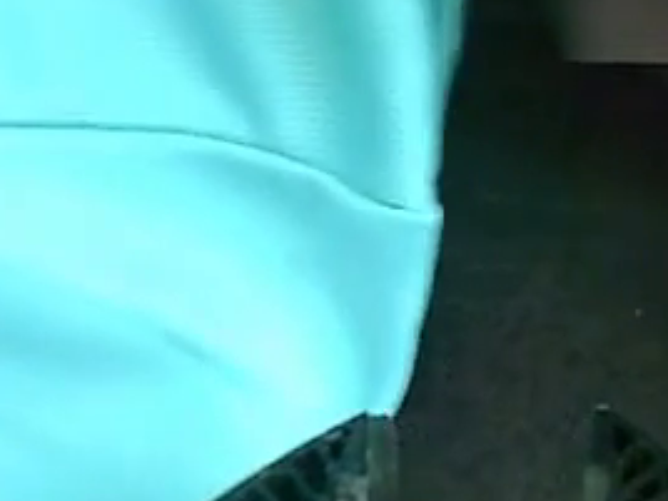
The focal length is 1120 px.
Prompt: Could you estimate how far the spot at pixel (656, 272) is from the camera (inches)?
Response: Approximately 6.9 inches.

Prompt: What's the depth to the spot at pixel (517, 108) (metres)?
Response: 0.170 metres from the camera.

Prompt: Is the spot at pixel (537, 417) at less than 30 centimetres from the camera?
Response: Yes.

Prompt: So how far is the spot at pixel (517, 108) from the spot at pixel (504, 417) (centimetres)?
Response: ~5.0 centimetres

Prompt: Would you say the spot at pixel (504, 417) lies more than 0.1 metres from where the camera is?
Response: Yes.

